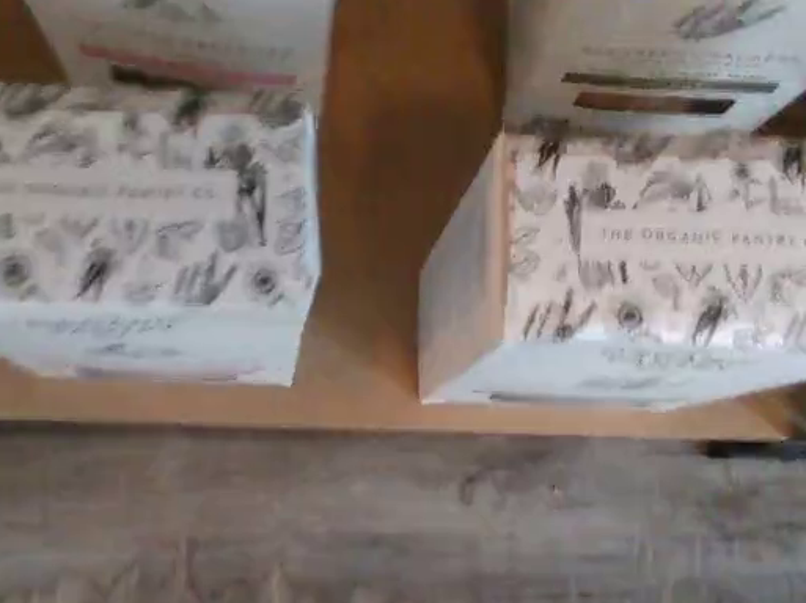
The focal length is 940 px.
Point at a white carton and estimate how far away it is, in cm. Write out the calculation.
Position in the image: (214, 38)
Edges: (57, 50), (327, 50)
Apparent size = 327 − 57 = 270 px
True size ≈ 11.7 cm
Distance = focal length × true size / apparent size = 940 × 11.7 / 270 = 40.7 cm
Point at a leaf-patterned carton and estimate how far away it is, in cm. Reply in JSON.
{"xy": [85, 230], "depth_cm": 27.0}
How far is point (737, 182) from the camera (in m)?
0.276
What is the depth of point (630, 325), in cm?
27.2
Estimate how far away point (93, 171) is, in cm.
27.1
